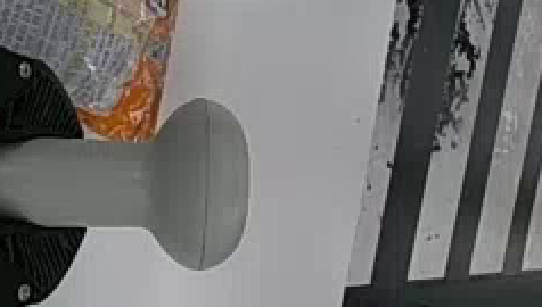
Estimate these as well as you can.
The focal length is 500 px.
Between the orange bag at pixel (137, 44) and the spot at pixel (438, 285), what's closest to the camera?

The orange bag at pixel (137, 44)

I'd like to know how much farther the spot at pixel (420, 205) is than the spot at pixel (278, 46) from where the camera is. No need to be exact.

186 centimeters

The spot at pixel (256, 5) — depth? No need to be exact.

42 centimeters

